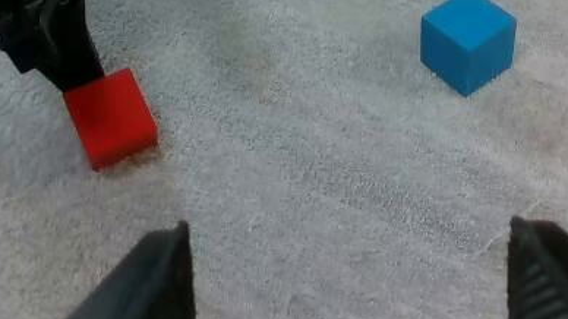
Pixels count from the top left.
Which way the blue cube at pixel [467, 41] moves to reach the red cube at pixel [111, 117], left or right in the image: left.
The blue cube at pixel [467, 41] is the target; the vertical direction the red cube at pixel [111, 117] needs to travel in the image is up.
